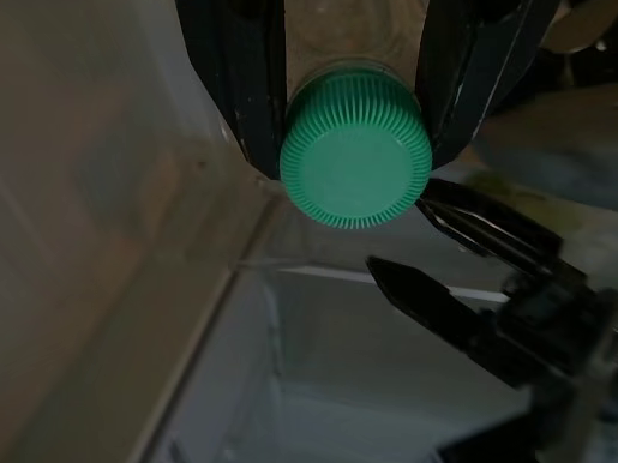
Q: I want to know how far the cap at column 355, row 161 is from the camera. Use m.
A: 0.090 m
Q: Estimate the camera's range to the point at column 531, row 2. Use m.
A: 0.065 m
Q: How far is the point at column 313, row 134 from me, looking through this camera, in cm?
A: 8.6 cm
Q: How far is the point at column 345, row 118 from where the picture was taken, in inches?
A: 3.3 in
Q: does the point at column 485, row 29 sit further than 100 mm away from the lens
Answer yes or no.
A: no
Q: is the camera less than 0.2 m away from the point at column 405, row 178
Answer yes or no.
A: yes
